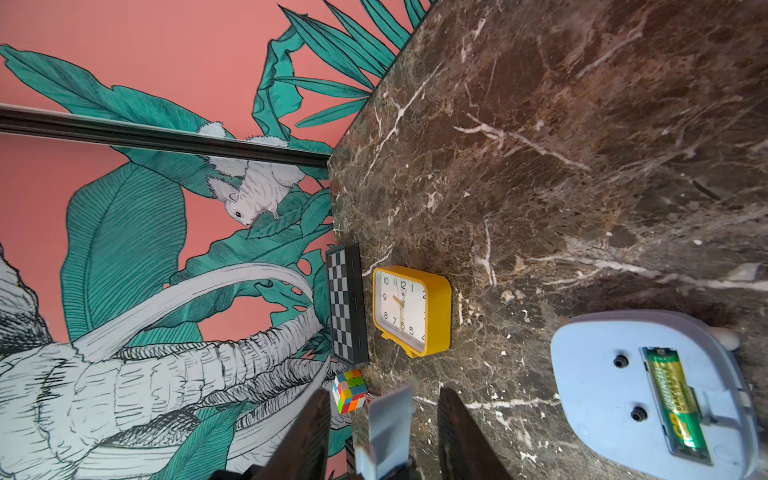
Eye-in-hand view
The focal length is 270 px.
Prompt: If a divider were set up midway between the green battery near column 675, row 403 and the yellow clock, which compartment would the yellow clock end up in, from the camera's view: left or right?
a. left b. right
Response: a. left

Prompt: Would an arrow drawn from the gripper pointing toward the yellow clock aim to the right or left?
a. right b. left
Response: a. right

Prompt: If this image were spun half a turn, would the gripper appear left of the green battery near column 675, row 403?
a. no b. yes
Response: a. no

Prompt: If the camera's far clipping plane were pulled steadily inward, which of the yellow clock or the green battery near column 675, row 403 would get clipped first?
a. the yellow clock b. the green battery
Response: a. the yellow clock

